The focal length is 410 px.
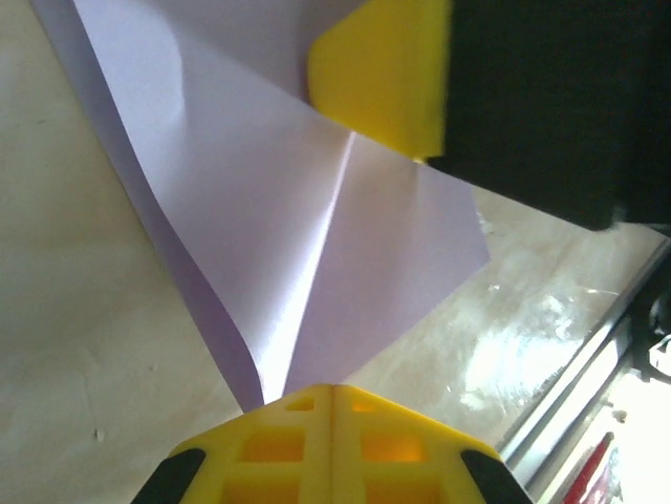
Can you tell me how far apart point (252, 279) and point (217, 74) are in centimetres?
4.7

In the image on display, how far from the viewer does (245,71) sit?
0.091 m

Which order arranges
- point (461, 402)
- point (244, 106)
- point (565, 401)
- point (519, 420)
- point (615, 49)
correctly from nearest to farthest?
1. point (615, 49)
2. point (244, 106)
3. point (461, 402)
4. point (519, 420)
5. point (565, 401)

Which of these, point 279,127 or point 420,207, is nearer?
point 279,127

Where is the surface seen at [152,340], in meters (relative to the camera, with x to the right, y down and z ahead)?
(-0.038, 0.019, 0.090)

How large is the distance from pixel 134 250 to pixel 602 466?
282 millimetres

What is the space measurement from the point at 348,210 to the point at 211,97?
0.046 m

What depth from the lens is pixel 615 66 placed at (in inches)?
2.49

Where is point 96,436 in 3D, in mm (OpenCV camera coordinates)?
(-49, 38, 87)

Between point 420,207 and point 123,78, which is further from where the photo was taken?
point 420,207

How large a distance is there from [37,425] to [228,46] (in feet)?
0.283

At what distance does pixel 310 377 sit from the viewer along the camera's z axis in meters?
0.116

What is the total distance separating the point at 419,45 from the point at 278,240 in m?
0.054

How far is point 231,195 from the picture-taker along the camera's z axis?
0.310ft

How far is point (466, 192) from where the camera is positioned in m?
0.142

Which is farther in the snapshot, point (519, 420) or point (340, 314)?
point (519, 420)

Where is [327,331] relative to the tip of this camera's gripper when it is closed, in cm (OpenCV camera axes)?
(-0.1, -1.3, 2.4)

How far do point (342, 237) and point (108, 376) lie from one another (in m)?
0.065

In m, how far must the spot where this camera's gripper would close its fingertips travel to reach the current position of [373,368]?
0.039

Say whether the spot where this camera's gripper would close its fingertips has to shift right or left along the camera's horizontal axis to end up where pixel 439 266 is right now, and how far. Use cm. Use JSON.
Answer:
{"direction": "right", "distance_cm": 3.7}

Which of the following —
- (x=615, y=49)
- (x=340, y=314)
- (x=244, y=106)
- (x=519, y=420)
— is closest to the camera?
(x=615, y=49)

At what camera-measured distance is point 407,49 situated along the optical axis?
0.235ft

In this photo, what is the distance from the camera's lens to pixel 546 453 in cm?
21.6

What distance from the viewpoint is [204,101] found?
3.44 inches

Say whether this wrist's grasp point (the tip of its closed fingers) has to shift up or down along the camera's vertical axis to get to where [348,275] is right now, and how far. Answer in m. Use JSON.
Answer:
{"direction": "up", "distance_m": 0.029}

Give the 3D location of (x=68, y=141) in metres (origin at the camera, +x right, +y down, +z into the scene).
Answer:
(-0.048, -0.021, 0.075)

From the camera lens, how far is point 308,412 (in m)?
0.078
